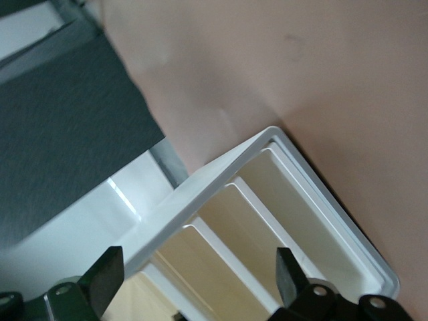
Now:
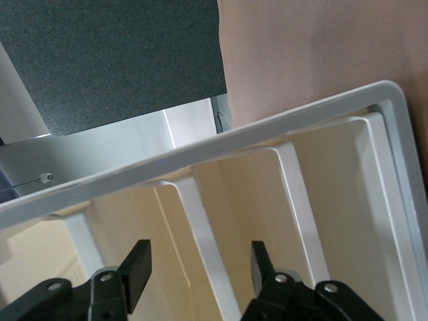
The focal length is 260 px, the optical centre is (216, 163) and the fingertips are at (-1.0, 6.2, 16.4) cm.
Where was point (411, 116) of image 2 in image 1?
[290, 137]
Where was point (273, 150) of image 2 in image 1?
[231, 184]
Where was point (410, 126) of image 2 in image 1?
[294, 146]
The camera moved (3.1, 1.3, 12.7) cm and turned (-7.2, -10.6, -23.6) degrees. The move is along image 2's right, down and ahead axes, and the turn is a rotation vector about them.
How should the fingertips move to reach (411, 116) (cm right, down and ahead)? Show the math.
Match in image 1: (290, 137)
Lens distortion: small
Corrected for the turn = (290, 137) rotated by (7.2, 10.6, 23.6) degrees = (357, 146)
Disparity in x = 357 - 411 = -54 px
Pixels from centre = 357 - 216 = 141 px
Depth = (focal length × move right - pixels from centre × move ahead) / disparity = (260 × 3.1 - 141 × 12.7) / (-54) = (806 - 1790.7) / (-54) = -984.7 / (-54) = 18.2 cm
Right of the camera ≈ 13.9 cm
Down from the camera ≈ -3.3 cm
From the fingertips = (right, down, depth) - fingertips = (13.9, -3.3, 18.2) - (-1.0, 6.2, 16.4) = (14.9, -9.5, 1.8) cm
Would the fingertips close on that exact spot? no
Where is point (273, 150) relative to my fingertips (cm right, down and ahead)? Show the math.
Match in image 1: (231, 184)
Lens distortion: small
Corrected for the turn = (231, 184) rotated by (7.2, 10.6, 23.6) degrees = (276, 167)
Disparity in y = 167 - 150 = 17 px
Pixels from centre = 167 - 163 = 4 px
Depth = (focal length × move down - pixels from centre × move ahead) / disparity = (260 × 1.3 - 4 × 12.7) / 17 = (338 - 50.8) / 17 = 287.2 / 17 = 16.9 cm
Right of the camera = (x - centre x) × depth / focal length = (273 - 216) × 16.9 / 260 = 3.7 cm
Down from the camera = (y - centre y) × depth / focal length = (150 - 163) × 16.9 / 260 = -0.8 cm
From the fingertips = (right, down, depth) - fingertips = (3.7, -0.8, 16.9) - (-1.0, 6.2, 16.4) = (4.7, -7.0, 0.5) cm
Would the fingertips close on that exact spot? no
